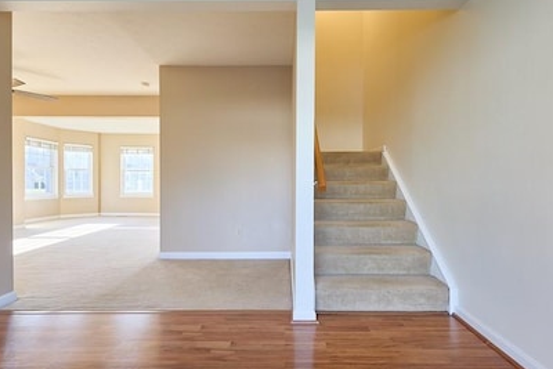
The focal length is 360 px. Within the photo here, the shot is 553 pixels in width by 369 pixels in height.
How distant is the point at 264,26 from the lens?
3.52 m

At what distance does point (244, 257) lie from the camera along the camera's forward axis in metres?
4.83

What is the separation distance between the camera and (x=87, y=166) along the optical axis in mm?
11197

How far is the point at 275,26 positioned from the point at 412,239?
94.2 inches

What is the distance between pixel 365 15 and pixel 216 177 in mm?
3189

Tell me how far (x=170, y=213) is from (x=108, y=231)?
3406 millimetres

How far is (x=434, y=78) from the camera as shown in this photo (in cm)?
285

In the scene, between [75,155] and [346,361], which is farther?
[75,155]

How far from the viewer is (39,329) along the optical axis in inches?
101

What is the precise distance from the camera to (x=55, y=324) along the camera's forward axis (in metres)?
2.66

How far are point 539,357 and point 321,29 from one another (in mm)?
4926

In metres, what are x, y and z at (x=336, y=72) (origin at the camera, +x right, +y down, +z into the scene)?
(0.93, -1.68, 5.36)

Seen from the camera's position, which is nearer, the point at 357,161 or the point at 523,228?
the point at 523,228

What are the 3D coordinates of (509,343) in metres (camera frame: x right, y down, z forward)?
(1.31, 0.89, 1.89)

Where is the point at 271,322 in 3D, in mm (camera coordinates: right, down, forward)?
(-18, 971, 2554)

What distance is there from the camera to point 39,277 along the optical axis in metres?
3.99

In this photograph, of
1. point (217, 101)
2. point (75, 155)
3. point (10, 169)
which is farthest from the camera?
point (75, 155)

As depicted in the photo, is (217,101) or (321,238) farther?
(217,101)

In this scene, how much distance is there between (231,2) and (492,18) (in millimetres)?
1715

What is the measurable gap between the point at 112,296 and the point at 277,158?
98.2 inches

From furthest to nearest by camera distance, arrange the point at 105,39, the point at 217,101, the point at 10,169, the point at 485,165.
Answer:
the point at 217,101, the point at 105,39, the point at 10,169, the point at 485,165

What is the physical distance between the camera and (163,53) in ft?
14.5

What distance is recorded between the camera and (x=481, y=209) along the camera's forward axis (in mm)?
2166
